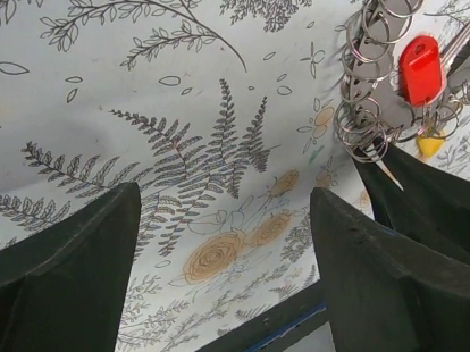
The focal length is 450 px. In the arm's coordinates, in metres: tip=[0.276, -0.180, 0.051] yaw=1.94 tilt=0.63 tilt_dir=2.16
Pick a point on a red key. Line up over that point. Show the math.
Red key: at (421, 70)
Going straight down, the gripper lands at: (170, 135)
Error right in the picture ≈ 0.147 m
Error up in the picture ≈ -0.022 m (measured in the arm's xy plane; from this camera angle, the point appears above the landing spot)
Picture right, in the arm's axes = (cos(yaw), sin(yaw)) = (cos(1.94), sin(1.94)) = (-0.361, 0.933)
Picture up, in the arm's axes = (-sin(yaw), cos(yaw)) = (-0.933, -0.361)
Move = error right × picture right + error up × picture up = 0.147 × (-0.361, 0.933) + (-0.022) × (-0.933, -0.361) = (-0.033, 0.145) m
Goal = tip + move = (0.276, -0.180) + (-0.033, 0.145) = (0.243, -0.035) m
Length of the move = √((-0.033)² + 0.145²) = 0.149 m
Lined up before moving (within 0.02 m)? 0.149 ≥ 0.02, so no
